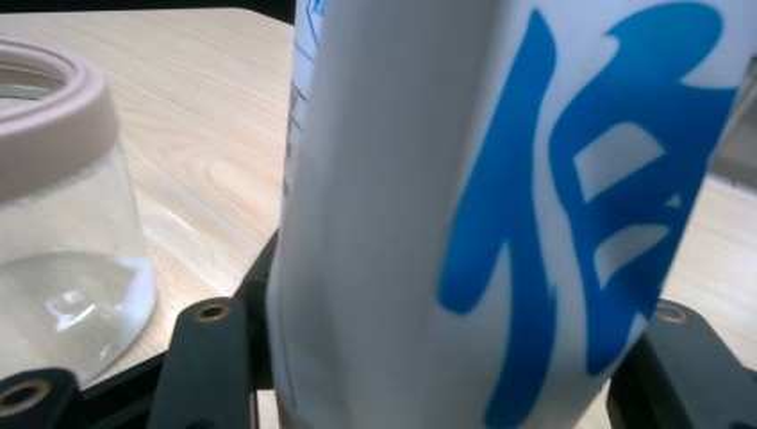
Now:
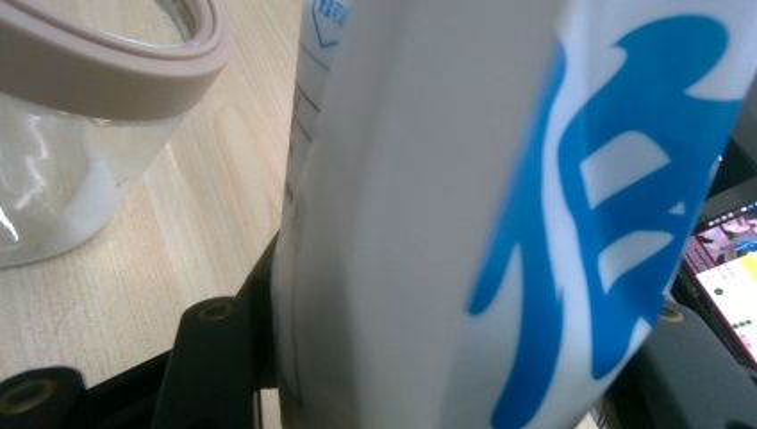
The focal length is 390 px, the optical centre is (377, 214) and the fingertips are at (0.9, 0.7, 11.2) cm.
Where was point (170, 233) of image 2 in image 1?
[219, 282]
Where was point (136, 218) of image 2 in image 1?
[180, 284]
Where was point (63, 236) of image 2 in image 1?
[128, 327]
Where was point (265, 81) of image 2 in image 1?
[233, 123]
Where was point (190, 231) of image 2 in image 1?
[236, 272]
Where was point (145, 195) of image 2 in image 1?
[168, 256]
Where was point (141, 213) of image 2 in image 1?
[182, 278]
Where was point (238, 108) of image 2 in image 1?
[222, 156]
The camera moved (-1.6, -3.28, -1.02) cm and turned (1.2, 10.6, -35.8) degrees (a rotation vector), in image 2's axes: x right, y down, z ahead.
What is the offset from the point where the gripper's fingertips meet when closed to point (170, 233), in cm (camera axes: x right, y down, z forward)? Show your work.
Match in image 1: (219, 282)
Lens distortion: small
With the camera's turn undone = (219, 282) rotated by (-1.2, -10.6, 35.8) degrees = (117, 157)
Shift in y = 157 - 233 = -76 px
Pixels from centre = 157 - 214 = -57 px
Depth = (focal length * move down - pixels from centre * move ahead) / shift = (390 * (-3.28) - (-57) * (-1.02)) / (-76) = (-1279.2 - 58.14) / (-76) = -1337.34 / (-76) = 17.6 cm
Right of the camera = (x - centre x) * depth / focal length = (170 - 377) * 17.6 / 390 = -9.3 cm
Down from the camera = (y - centre y) * depth / focal length = (233 - 214) * 17.6 / 390 = 0.9 cm
From the fingertips = (right, down, depth) - fingertips = (-9.3, 0.9, 17.6) - (0.9, 0.7, 11.2) = (-10.2, 0.2, 6.4) cm
Between the fingers? no
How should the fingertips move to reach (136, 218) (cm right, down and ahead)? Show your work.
Match in image 1: (180, 284)
Lens distortion: small
With the camera's turn undone = (180, 284) rotated by (-1.2, -10.6, 35.8) degrees = (76, 132)
Shift in y = 132 - 218 = -86 px
Pixels from centre = 132 - 214 = -82 px
Depth = (focal length * move down - pixels from centre * move ahead) / shift = (390 * (-3.28) - (-82) * (-1.02)) / (-86) = (-1279.2 - 83.64) / (-86) = -1362.84 / (-86) = 15.8 cm
Right of the camera = (x - centre x) * depth / focal length = (136 - 377) * 15.8 / 390 = -9.8 cm
Down from the camera = (y - centre y) * depth / focal length = (218 - 214) * 15.8 / 390 = 0.2 cm
From the fingertips = (right, down, depth) - fingertips = (-9.8, 0.2, 15.8) - (0.9, 0.7, 11.2) = (-10.7, -0.5, 4.6) cm
Between the fingers? no
